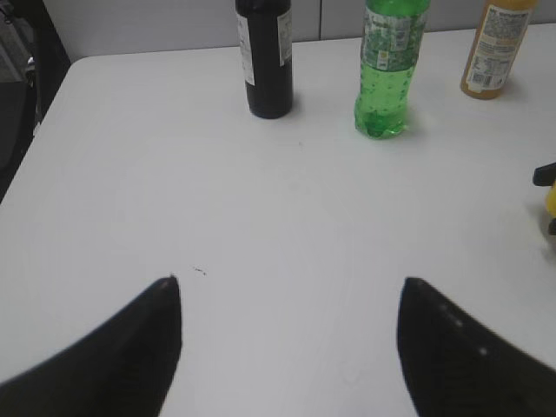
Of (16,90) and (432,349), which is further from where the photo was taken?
(16,90)

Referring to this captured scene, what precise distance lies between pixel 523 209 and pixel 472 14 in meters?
0.371

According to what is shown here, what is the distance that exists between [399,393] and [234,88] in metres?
0.412

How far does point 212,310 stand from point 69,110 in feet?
1.139

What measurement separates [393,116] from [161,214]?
0.267m

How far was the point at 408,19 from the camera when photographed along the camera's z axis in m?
0.386

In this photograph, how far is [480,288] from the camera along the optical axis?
353mm

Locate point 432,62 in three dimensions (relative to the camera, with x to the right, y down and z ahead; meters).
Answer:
(0.211, -0.185, 0.597)

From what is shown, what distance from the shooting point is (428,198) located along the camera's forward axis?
0.423 m

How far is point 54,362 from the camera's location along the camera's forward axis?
7.6 centimetres

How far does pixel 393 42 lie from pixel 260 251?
0.231 meters

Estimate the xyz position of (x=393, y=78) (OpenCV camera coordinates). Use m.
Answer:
(0.113, -0.118, 0.431)

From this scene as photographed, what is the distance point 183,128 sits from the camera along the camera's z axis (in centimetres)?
51.0

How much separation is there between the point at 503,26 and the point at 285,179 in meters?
0.288

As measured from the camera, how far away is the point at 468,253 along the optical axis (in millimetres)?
377

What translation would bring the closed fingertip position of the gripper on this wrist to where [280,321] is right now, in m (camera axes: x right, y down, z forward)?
(-0.003, 0.067, 0.219)

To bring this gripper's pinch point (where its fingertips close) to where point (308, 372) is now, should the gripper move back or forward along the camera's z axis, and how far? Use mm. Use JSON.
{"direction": "forward", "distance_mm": 191}

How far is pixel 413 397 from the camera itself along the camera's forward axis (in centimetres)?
10.8

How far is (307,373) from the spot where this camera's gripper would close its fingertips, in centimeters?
21.4

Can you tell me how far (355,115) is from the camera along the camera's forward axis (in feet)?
1.619

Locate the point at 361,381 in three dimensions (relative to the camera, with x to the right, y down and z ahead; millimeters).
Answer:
(58, 132, 306)

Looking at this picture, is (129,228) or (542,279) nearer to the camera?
(542,279)

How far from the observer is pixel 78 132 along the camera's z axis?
1.664 feet

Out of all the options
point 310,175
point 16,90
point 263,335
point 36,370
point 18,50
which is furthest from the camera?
point 18,50

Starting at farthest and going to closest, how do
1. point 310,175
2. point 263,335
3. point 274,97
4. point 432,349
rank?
1. point 274,97
2. point 310,175
3. point 263,335
4. point 432,349

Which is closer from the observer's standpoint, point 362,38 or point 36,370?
point 36,370

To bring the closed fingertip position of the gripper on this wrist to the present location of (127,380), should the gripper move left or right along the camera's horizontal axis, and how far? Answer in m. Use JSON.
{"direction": "left", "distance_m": 0.032}
